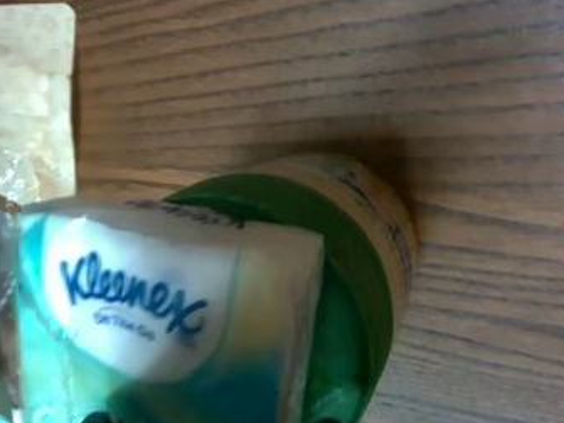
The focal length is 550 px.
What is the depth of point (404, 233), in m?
0.154
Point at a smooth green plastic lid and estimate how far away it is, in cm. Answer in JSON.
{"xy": [265, 198], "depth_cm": 11.4}
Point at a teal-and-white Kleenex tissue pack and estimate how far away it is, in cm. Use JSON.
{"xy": [169, 290], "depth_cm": 8.4}
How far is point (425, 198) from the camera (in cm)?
17.2
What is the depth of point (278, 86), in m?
0.182
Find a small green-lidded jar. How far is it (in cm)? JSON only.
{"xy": [313, 192], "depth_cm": 12.0}
